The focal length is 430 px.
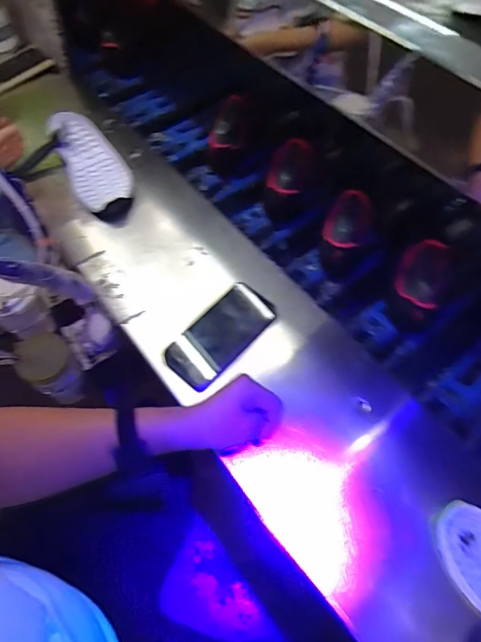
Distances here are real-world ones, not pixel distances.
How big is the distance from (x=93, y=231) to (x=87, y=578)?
1.706 ft

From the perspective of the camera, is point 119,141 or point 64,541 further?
point 119,141

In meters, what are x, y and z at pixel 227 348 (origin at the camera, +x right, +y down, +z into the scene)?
(-0.018, 0.038, 0.592)

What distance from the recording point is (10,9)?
1053 millimetres

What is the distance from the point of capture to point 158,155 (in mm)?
860

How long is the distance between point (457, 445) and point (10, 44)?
1.253m

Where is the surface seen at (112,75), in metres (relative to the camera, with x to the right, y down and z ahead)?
(-0.334, -0.640, 1.125)

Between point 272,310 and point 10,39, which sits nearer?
point 272,310

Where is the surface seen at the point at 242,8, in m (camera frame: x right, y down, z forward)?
(0.005, -0.714, 0.988)

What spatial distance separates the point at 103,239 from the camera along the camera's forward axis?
72.6 cm

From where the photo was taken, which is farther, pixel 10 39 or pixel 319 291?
pixel 10 39

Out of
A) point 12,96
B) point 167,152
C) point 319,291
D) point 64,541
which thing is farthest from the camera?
point 12,96

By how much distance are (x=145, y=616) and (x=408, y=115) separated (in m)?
0.967

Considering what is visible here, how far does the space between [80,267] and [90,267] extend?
0.053 ft

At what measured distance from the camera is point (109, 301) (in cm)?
64.1

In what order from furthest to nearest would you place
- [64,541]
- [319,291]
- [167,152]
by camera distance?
[167,152]
[319,291]
[64,541]

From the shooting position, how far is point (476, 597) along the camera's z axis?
1.421 ft

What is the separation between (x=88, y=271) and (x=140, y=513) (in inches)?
14.38

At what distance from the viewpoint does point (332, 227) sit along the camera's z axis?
67.2 cm

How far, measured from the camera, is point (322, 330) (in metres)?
0.622

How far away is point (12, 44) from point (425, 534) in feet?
4.252

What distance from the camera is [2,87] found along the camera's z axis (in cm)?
98.2

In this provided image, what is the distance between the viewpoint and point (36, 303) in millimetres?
731
